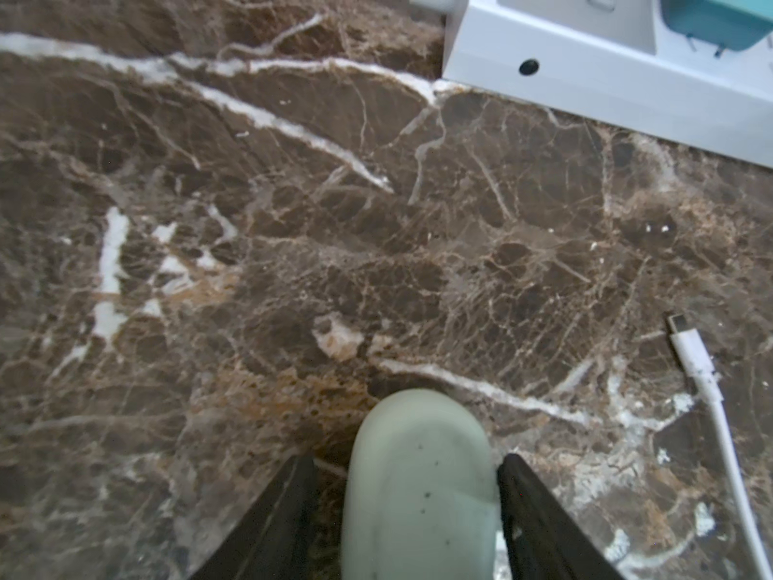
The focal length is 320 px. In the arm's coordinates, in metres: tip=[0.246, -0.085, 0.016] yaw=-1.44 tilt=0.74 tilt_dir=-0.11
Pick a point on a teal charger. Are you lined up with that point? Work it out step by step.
Teal charger: pixel (727, 22)
Where the gripper would land if lowered straight down: (403, 473)
Error right in the picture ~ 0.116 m
Error up in the picture ~ 0.144 m
Picture right, in the arm's axes = (cos(yaw), sin(yaw)) = (cos(-1.44), sin(-1.44)) = (0.130, -0.991)
Picture up, in the arm's axes = (-sin(yaw), cos(yaw)) = (0.991, 0.130)
Move = error right * picture right + error up * picture up = 0.116 * (0.130, -0.991) + 0.144 * (0.991, 0.130) = (0.158, -0.096) m
Goal = tip + move = (0.246, -0.085) + (0.158, -0.096) = (0.404, -0.181) m
Distance to move = sqrt(0.158**2 + (-0.096)**2) = 0.185 m
Lined up (within 0.02 m)? 0.185 >= 0.02, so no
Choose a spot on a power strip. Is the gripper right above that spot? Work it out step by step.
Power strip: pixel (772, 105)
Where the gripper would land if lowered straight down: (403, 473)
Error right in the picture ~ 0.150 m
Error up in the picture ~ 0.126 m
Picture right, in the arm's axes = (cos(yaw), sin(yaw)) = (cos(-1.44), sin(-1.44)) = (0.130, -0.991)
Picture up, in the arm's axes = (-sin(yaw), cos(yaw)) = (0.991, 0.130)
Move = error right * picture right + error up * picture up = 0.150 * (0.130, -0.991) + 0.126 * (0.991, 0.130) = (0.144, -0.132) m
Goal = tip + move = (0.246, -0.085) + (0.144, -0.132) = (0.390, -0.217) m
Distance to move = sqrt(0.144**2 + (-0.132)**2) = 0.195 m
Lined up (within 0.02 m)? 0.195 >= 0.02, so no
